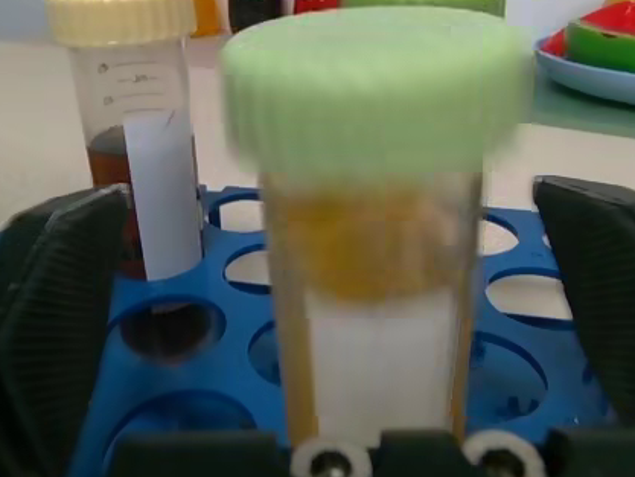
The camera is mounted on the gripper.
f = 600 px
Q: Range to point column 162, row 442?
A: 2.1 inches
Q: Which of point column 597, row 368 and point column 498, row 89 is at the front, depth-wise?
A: Point column 498, row 89
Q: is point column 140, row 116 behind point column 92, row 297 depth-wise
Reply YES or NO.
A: YES
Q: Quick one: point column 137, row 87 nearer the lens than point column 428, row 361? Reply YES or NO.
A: NO
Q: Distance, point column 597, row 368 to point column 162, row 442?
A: 2.4 inches
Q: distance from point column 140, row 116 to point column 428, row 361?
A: 3.9 inches
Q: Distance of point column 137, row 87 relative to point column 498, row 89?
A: 4.1 inches
